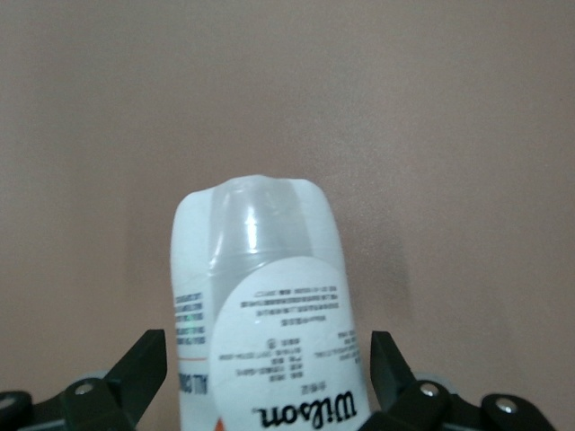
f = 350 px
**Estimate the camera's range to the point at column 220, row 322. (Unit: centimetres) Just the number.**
11.5

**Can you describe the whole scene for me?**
A white container with rounded shoulders and a label of dark printed text sits at the bottom centre of the view, with its lettering upside down. Black gripper fingers with silver screws reach in on either side of it. Behind everything is a plain, dull brownish-beige surface.

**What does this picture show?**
A white plastic container with a printed label is seen upside down between two black gripper fingers, against a plain brownish background.

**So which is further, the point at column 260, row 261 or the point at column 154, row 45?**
point at column 154, row 45

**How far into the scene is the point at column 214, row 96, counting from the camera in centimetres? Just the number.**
22.2

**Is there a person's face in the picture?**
No, there isn't.

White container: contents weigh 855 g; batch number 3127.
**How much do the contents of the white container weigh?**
855 g

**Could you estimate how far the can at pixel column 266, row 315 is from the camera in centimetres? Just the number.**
11.3

